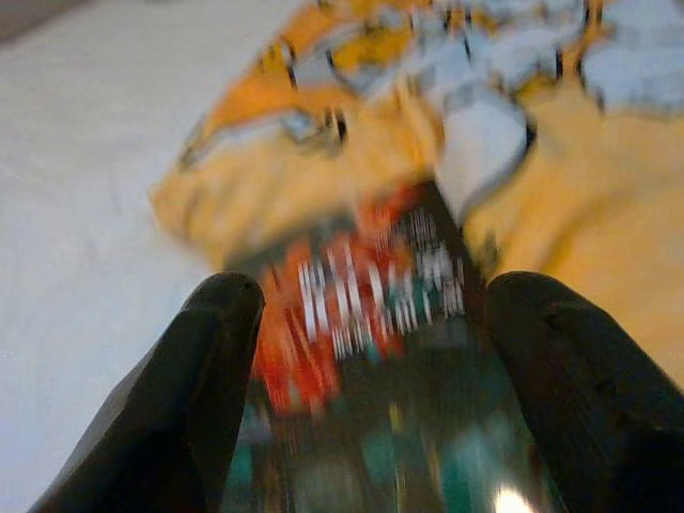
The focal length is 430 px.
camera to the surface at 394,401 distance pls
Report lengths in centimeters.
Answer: 16.5cm
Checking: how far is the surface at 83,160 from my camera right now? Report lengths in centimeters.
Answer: 44.8cm
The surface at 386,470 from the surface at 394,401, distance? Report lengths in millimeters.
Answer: 24mm
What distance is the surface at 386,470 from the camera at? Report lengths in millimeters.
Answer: 153mm
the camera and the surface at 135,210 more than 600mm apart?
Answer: nope
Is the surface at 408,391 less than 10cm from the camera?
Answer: nope
